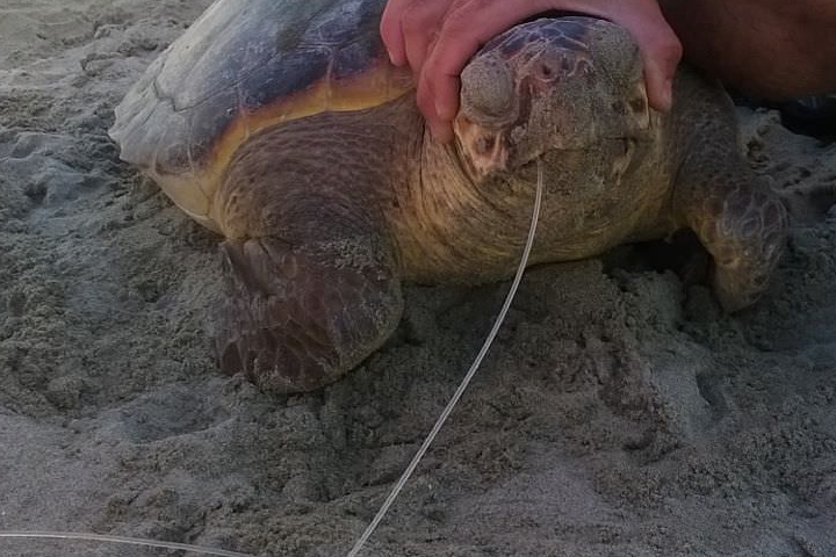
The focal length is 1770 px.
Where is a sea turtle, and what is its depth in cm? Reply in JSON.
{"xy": [402, 192], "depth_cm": 125.3}
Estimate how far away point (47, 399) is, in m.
1.15
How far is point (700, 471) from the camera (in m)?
1.04
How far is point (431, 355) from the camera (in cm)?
118.7
